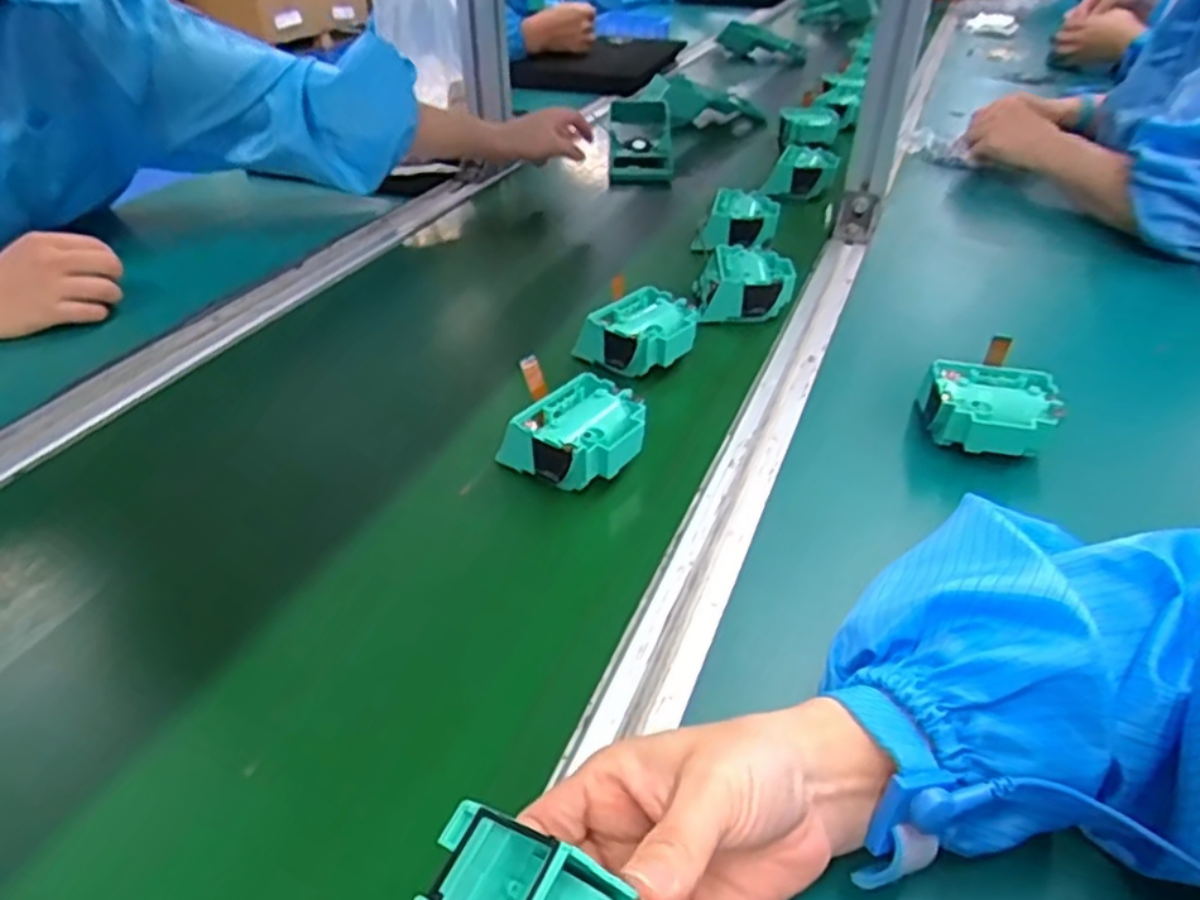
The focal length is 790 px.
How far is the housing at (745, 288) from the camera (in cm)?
68.3
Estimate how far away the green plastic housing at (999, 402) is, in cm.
51.5
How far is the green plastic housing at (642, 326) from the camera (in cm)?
60.6
